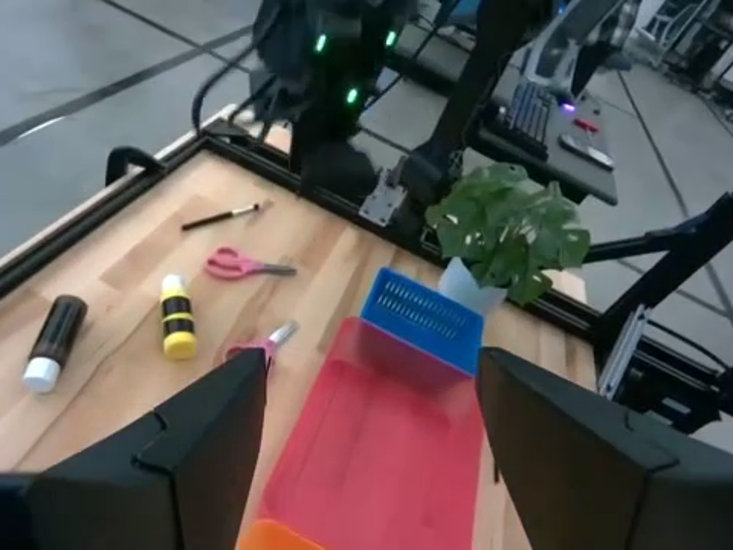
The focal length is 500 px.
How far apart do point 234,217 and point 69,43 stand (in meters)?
2.62

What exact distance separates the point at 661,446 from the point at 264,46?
0.41 meters

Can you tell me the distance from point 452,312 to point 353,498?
0.29 meters

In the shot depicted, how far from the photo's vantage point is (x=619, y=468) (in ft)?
0.21

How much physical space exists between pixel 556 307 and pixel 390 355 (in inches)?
15.36

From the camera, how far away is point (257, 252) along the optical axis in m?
0.69

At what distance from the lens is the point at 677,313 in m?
2.81

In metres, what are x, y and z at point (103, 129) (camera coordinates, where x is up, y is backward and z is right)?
(0.663, -2.155, -1.196)

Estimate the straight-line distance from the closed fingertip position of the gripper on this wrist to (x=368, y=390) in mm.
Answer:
497

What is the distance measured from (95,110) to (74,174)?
52.2 centimetres

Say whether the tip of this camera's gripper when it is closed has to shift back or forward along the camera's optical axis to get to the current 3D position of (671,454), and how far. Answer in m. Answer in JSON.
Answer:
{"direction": "back", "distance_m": 0.045}

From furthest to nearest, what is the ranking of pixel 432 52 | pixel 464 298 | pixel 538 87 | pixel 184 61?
pixel 184 61, pixel 538 87, pixel 432 52, pixel 464 298

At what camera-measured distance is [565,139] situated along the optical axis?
1265 millimetres

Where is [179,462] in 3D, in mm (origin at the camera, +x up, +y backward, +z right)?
(-23, -58, -23)

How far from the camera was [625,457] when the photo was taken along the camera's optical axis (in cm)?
6.4

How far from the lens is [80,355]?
18.86 inches

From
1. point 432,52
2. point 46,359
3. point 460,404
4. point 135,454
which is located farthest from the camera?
point 432,52

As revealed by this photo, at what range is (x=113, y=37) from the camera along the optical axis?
278.9 centimetres

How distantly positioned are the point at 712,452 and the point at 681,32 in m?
6.87

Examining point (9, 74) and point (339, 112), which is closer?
point (339, 112)

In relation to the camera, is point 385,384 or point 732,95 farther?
point 732,95

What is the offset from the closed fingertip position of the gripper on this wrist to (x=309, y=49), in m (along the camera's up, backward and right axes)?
(0.190, -0.261, -0.045)

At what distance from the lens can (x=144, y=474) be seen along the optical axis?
0.177 feet

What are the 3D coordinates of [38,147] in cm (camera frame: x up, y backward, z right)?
(52.4, -192.1, -134.2)

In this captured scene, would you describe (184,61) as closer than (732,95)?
Yes

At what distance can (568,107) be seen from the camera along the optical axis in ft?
4.88

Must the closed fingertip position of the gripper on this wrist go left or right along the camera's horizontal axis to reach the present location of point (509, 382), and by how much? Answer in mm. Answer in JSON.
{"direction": "right", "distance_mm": 24}
